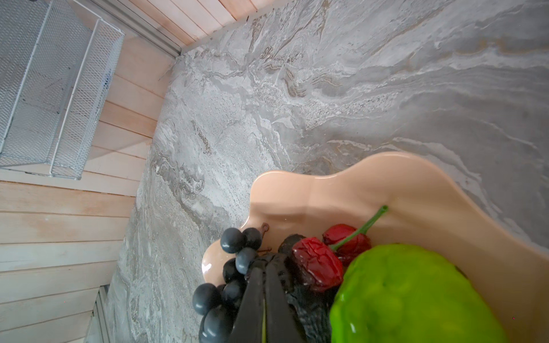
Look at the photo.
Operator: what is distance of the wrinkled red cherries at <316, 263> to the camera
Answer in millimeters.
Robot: 119 mm
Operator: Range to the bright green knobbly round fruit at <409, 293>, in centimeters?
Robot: 8.5 cm
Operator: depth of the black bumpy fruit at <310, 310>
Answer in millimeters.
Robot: 120 mm
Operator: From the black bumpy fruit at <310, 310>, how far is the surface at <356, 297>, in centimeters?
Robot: 3.7 cm
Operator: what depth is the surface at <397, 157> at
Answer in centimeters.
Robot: 9.9 cm
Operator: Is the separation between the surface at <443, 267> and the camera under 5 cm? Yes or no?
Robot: no
